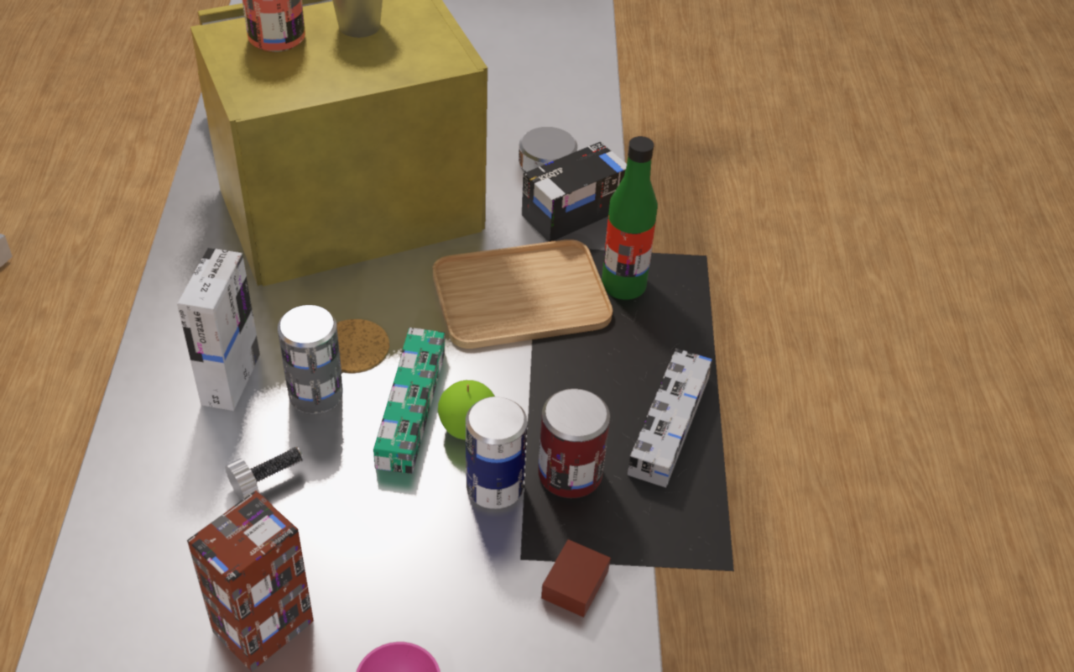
Q1. How far from the spot at pixel [526, 357] is the bolt at [252, 475]? Round it. Write numbers in words.
A1. thirty-eight centimetres

Q2. Say the depth of the box at [571, 191]. Round it. Write numbers in words.
A2. one hundred sixty-seven centimetres

Q3. If you measured straight from the can at [311, 359] to the box at [571, 191] with a ruler, what would you get? Round it. Write numbers in words.
A3. forty-five centimetres

Q4. What's the range from the camera to the spot at pixel [610, 317]? Round it. Write numbers in words.
A4. one hundred sixty centimetres

